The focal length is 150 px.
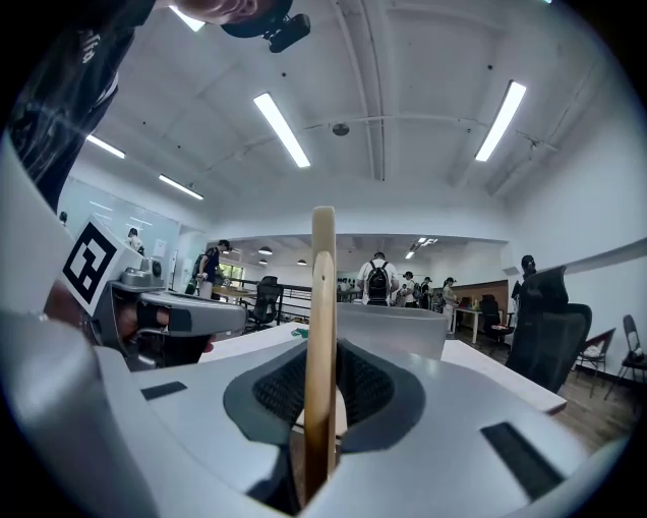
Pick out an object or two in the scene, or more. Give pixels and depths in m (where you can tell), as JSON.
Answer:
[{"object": "container", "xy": [390, 328], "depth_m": 0.389}, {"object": "hanger", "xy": [321, 326]}]

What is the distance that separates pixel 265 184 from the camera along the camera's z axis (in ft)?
14.695

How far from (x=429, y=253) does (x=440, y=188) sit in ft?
10.167

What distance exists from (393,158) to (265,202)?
3672 millimetres

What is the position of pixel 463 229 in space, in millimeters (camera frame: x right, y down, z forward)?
(2956, -636, 2569)

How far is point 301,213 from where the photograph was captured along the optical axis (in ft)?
12.801

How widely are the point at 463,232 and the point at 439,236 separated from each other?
0.549 metres

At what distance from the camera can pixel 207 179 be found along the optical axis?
4071 mm

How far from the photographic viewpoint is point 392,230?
3.090 m

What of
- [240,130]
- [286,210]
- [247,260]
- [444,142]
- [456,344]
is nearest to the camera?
[456,344]

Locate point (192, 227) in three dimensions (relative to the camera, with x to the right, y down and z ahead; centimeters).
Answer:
(-469.8, -115.2, 451.8)

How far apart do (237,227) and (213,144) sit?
8.533 feet

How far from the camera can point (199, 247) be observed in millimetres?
5154

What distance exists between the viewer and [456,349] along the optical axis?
0.754 m

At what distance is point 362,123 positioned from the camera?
222.2cm

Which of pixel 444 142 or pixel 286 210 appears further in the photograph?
pixel 286 210

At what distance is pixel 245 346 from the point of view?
618 mm

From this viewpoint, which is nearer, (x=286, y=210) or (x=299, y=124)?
(x=299, y=124)
